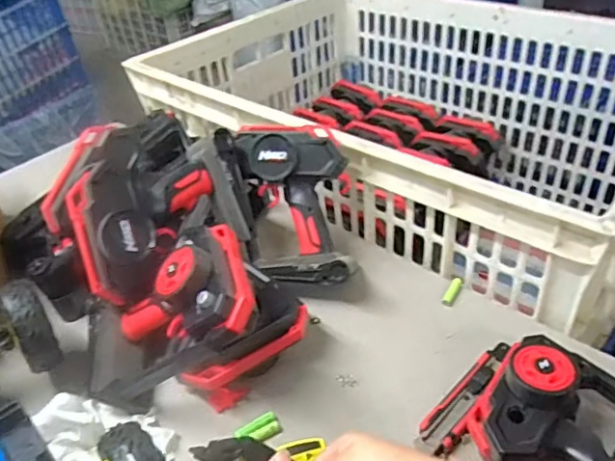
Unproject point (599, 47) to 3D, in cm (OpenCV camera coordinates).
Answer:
(53.5, -33.6, 101.0)

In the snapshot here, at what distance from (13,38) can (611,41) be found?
1.685 m

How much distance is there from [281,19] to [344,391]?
35.19 inches

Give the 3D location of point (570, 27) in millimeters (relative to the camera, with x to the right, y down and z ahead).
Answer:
(487, -377, 1020)

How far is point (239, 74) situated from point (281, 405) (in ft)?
2.607

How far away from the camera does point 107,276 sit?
0.568 m

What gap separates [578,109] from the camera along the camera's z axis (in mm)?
1084

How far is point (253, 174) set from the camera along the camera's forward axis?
0.667 m

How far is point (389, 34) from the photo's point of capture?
130.9 cm

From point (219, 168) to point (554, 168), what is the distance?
2.719 ft

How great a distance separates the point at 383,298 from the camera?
2.209 feet

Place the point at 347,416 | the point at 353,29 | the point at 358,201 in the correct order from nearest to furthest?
1. the point at 347,416
2. the point at 358,201
3. the point at 353,29

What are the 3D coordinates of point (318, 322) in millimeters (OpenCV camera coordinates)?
(12, 108, 643)

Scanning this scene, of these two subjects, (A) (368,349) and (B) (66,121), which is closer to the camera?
(A) (368,349)

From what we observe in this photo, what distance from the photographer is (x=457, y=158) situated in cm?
113.6

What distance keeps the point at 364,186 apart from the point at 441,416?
1.031 ft

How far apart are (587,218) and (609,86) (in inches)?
24.76

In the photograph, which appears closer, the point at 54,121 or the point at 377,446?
the point at 377,446

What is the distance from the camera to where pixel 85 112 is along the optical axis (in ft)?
6.425

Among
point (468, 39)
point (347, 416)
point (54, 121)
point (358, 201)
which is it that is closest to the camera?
point (347, 416)

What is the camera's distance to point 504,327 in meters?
0.624

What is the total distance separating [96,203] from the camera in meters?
0.565

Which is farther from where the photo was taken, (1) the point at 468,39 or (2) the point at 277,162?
(1) the point at 468,39
